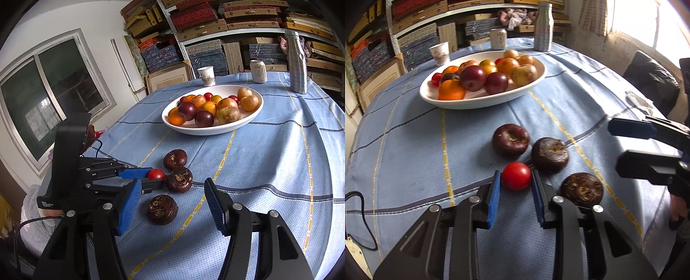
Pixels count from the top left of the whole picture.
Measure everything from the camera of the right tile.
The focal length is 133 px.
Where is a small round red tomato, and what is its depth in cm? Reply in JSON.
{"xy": [516, 176], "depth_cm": 10.9}
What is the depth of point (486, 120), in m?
0.18
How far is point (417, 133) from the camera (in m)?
0.17
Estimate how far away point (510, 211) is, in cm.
11.2
